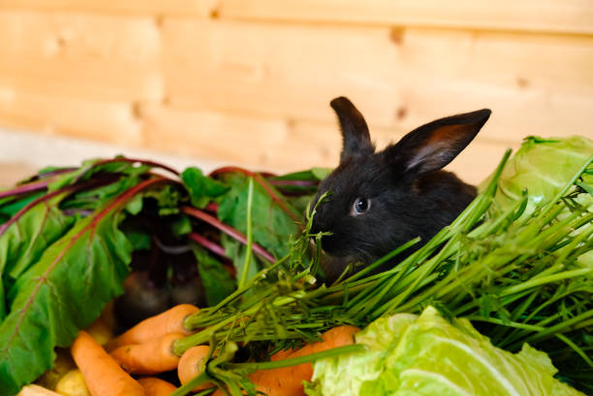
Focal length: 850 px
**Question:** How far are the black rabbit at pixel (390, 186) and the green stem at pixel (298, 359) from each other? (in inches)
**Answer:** 6.0

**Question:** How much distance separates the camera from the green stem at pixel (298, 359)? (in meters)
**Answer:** 0.484

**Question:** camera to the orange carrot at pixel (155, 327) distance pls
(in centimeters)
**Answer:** 61.1

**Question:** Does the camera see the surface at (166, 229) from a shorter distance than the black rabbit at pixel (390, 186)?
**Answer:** No.

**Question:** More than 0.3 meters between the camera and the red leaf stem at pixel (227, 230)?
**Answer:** Yes.

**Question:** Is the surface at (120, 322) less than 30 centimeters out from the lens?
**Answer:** No.

